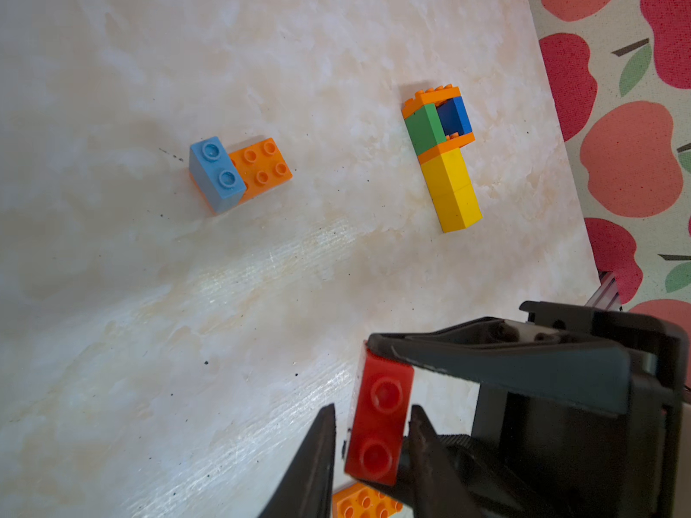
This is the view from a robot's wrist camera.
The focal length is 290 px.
The light blue brick at pixel [217, 173] is where the red brick at pixel [380, 427] has to end up. Which way does it move, left or right? Left.
Someone wants to drag the orange plate at pixel [261, 167] to the green brick at pixel [425, 128]. Do they drag it right or left in the picture? Right.
Does moving the green brick at pixel [425, 128] to where the light blue brick at pixel [217, 173] is mean moving it farther from the camera or closer to the camera? Closer.
To place the red brick at pixel [380, 427] at the green brick at pixel [425, 128], would a person move it down or up in the picture? Up.
Which is it for the red brick at pixel [380, 427] to reach the green brick at pixel [425, 128]: farther from the camera, or closer to it? Farther.
Which way does the orange plate at pixel [261, 167] need to move relative to the camera to reach the red brick at pixel [380, 427], farther or closer? Closer.
